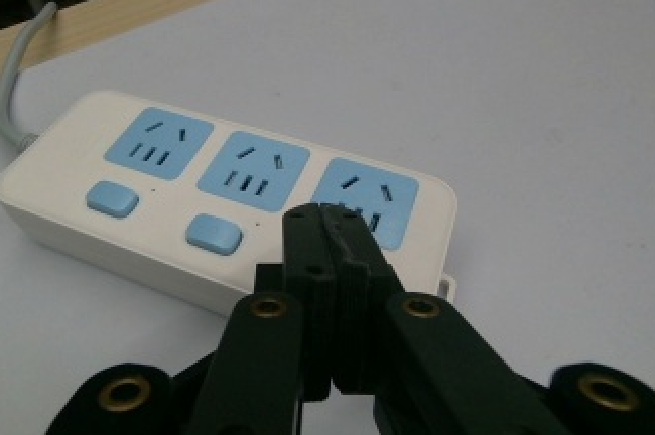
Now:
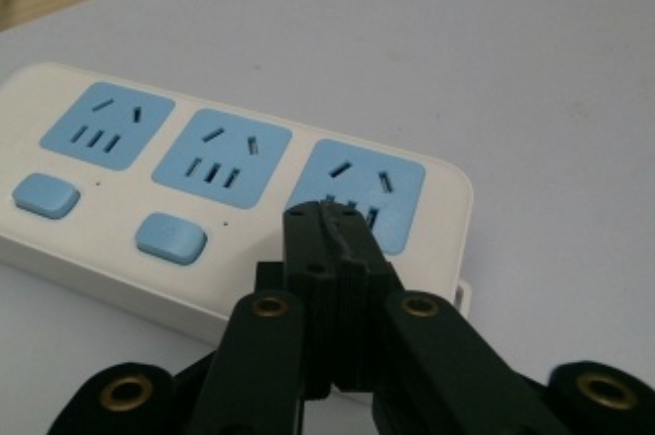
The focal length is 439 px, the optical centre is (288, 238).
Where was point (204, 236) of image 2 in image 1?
[240, 233]
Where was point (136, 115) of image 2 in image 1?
[181, 135]
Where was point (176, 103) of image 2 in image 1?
[214, 126]
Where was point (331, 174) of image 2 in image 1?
[342, 186]
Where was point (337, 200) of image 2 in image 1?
[347, 207]
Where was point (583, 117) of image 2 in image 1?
[558, 141]
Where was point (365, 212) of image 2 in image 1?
[369, 217]
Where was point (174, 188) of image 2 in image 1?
[215, 195]
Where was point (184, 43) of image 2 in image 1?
[215, 71]
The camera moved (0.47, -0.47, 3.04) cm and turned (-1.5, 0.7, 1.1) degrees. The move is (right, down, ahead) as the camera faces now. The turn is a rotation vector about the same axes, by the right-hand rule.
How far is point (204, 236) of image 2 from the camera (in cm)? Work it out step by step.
Match in image 1: (240, 233)
Lens distortion: small
With the camera's turn undone = (240, 233) rotated by (1.5, -0.7, -1.1) degrees = (234, 222)
Disparity in x = 234 - 204 = 30 px
Pixels from centre = 234 - 288 = -54 px
Depth = (focal length * move right - pixels from centre * move ahead) / disparity = (439 * 0.47 - (-54) * 3.04) / 30 = (206.33 - (-164.16)) / 30 = 370.49 / 30 = 12.3 cm
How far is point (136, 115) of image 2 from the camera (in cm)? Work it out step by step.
Match in image 1: (181, 135)
Lens distortion: small
With the camera's turn undone = (181, 135) rotated by (1.5, -0.7, -1.1) degrees = (172, 125)
Disparity in x = 172 - 136 = 36 px
Pixels from centre = 172 - 288 = -116 px
Depth = (focal length * move right - pixels from centre * move ahead) / disparity = (439 * 0.47 - (-116) * 3.04) / 36 = (206.33 - (-352.64)) / 36 = 558.97 / 36 = 15.5 cm
